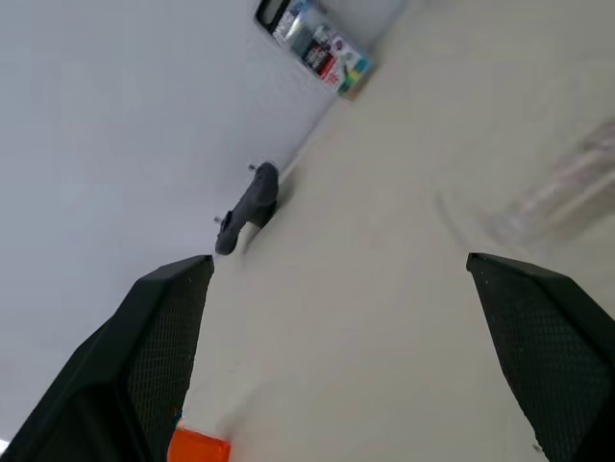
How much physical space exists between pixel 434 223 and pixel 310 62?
386 mm

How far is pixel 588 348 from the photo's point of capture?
0.06 meters

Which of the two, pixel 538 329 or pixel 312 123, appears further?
pixel 312 123

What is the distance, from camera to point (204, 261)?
0.10 meters

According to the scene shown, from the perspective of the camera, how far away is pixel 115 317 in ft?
0.22

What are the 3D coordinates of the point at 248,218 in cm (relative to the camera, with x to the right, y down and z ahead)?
(-9.6, -2.2, 66.7)

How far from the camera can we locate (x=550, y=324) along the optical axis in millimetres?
70

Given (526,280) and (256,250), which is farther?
(256,250)

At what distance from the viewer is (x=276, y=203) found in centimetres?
70.0

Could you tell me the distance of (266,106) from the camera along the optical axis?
679 millimetres

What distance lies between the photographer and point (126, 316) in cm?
6.6

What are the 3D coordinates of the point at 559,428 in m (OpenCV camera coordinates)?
(0.047, 0.036, 0.068)

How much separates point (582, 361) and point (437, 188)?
23.9 centimetres

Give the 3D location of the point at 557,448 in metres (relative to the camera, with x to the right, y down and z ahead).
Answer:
(0.046, 0.040, 0.069)

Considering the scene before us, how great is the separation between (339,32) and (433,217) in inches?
14.54

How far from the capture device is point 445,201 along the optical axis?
10.71 inches

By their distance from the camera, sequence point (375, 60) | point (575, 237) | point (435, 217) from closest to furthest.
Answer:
point (575, 237), point (435, 217), point (375, 60)

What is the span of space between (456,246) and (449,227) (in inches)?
0.84

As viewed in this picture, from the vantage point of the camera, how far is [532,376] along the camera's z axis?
0.248 feet

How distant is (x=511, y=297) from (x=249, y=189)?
616 mm

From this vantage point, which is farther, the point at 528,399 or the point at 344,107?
the point at 344,107

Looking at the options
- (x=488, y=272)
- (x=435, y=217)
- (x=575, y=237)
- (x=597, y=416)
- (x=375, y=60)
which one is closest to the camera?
(x=597, y=416)
